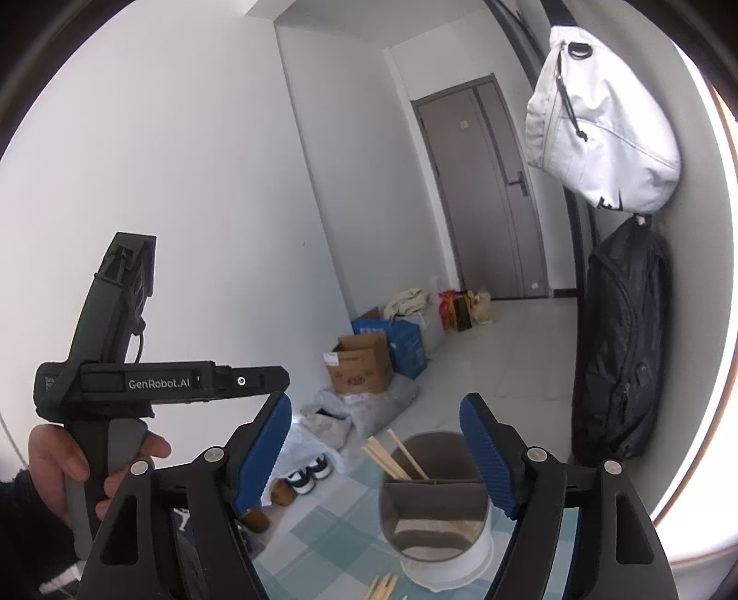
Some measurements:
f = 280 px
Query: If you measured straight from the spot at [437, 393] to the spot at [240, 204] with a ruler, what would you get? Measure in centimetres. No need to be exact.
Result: 127
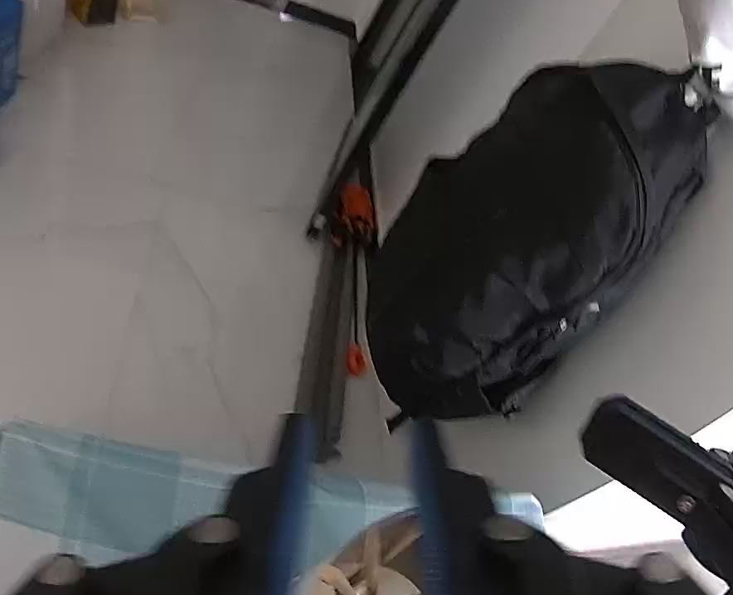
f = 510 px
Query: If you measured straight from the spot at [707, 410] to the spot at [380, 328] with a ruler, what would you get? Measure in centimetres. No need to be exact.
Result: 40
